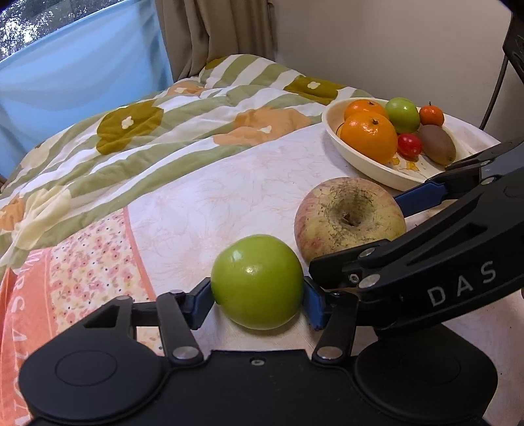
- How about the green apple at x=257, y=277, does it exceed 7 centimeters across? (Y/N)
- N
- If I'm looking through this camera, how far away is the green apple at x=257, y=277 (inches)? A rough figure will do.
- 5 inches
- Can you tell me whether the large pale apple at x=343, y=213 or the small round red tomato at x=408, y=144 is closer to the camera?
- The large pale apple
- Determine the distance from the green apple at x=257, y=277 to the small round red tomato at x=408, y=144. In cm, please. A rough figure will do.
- 24 centimeters
